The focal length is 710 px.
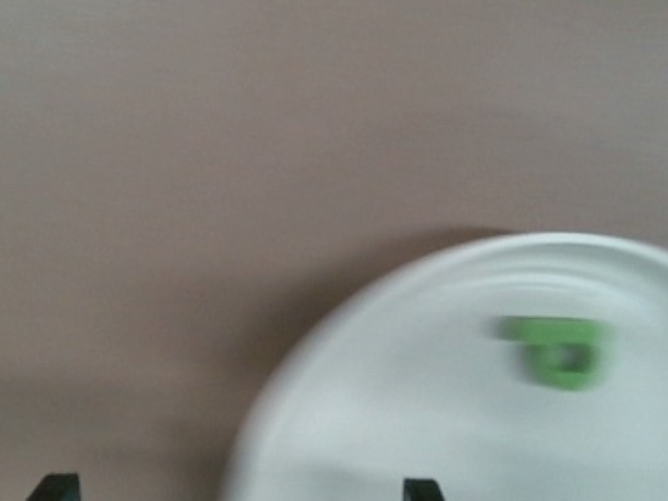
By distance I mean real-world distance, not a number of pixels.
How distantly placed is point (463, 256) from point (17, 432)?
158 millimetres

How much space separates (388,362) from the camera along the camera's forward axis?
23.8 cm

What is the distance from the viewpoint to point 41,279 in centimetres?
22.6

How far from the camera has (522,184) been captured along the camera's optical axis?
9.52 inches

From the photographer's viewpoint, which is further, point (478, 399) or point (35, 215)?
point (478, 399)

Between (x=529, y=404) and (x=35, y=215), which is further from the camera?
(x=529, y=404)

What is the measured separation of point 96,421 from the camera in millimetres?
235

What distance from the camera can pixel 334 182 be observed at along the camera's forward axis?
23.3cm

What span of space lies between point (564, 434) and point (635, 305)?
51 mm

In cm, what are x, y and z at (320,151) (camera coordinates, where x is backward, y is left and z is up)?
(-23.1, 0.5, 3.2)

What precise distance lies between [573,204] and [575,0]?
0.067 metres

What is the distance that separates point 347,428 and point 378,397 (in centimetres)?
1.5

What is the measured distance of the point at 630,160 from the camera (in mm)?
246

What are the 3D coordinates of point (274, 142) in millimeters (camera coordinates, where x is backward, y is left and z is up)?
(-229, 20, 35)

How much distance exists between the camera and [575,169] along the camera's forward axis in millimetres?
243

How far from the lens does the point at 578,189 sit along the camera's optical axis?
0.245 m

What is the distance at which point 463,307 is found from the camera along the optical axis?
9.39 inches

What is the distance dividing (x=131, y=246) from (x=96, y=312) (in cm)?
2.5

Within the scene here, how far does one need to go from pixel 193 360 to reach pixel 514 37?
0.150m

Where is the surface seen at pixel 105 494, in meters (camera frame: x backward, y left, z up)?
(-0.239, 0.079, -0.084)
